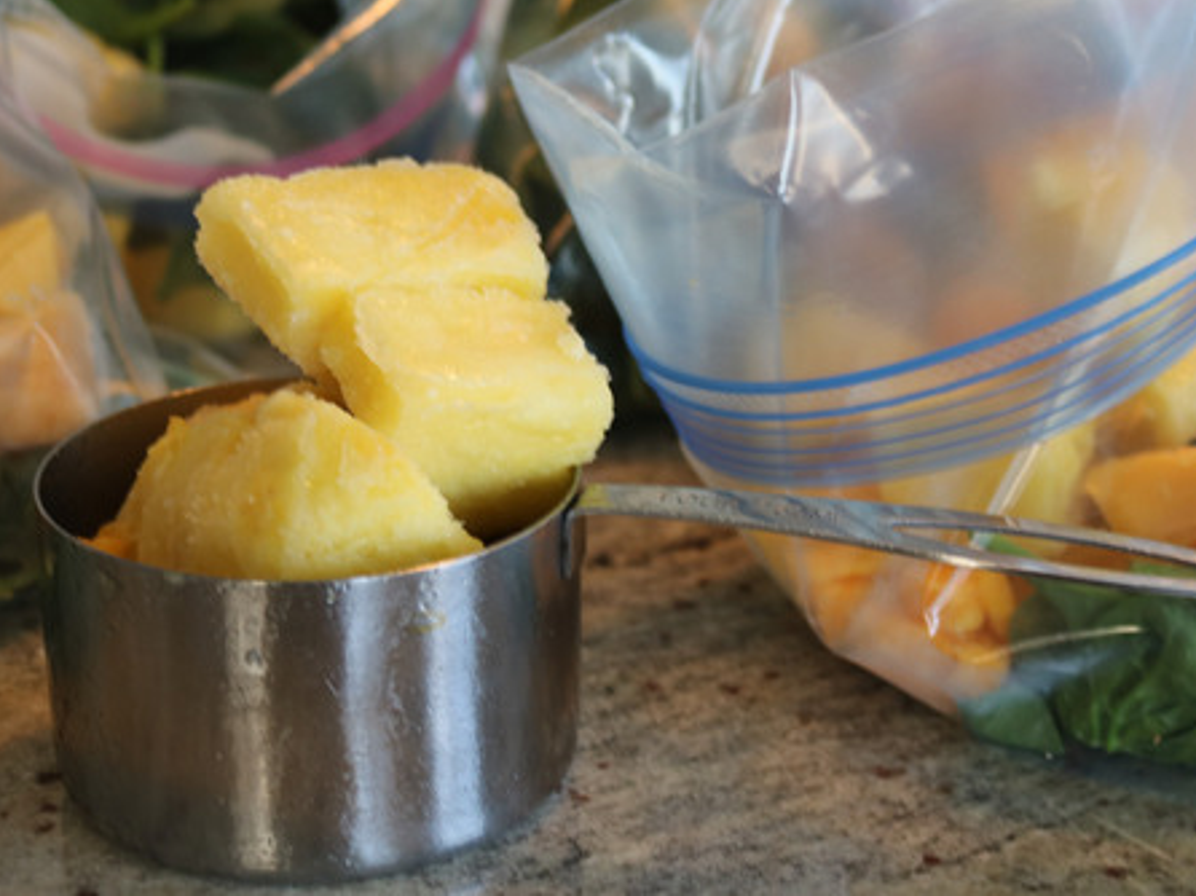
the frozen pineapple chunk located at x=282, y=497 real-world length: 0.049 m
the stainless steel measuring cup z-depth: 0.461 m
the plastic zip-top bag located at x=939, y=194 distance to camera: 0.498 m
